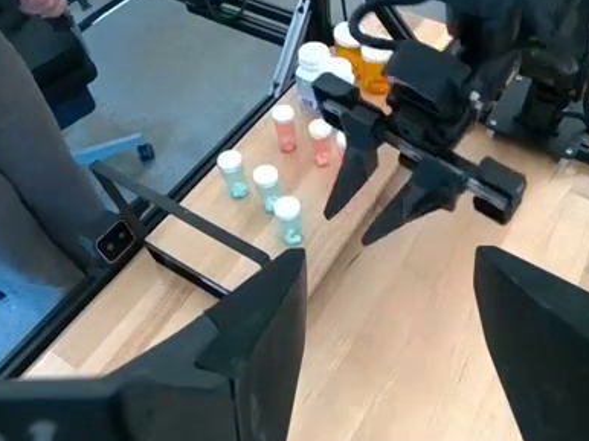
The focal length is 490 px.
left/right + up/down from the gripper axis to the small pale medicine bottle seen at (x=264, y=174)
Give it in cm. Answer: left by 10.3 cm, down by 11.6 cm
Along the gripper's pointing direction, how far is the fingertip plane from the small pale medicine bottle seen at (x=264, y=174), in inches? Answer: 16.1 in
